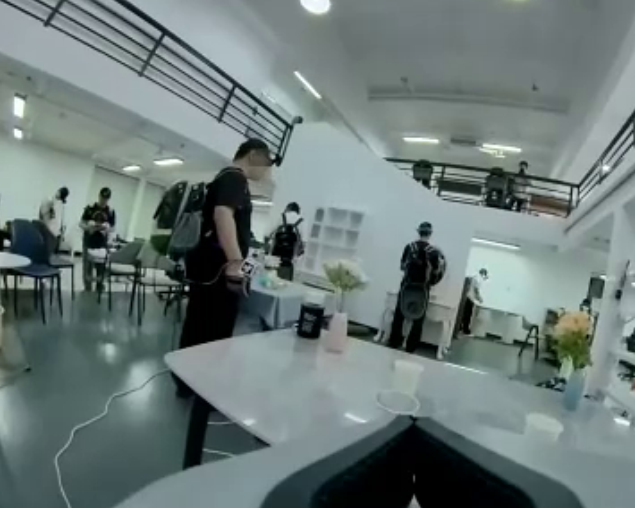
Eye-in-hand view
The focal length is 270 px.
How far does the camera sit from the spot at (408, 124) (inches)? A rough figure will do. About 290 inches from the camera.
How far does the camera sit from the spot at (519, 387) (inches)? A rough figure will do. About 25 inches from the camera.
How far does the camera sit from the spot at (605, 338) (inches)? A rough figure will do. About 65 inches from the camera.
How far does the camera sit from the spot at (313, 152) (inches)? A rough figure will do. About 206 inches from the camera.
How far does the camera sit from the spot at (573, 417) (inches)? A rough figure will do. About 16 inches from the camera.
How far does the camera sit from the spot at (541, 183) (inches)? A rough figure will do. About 177 inches from the camera.
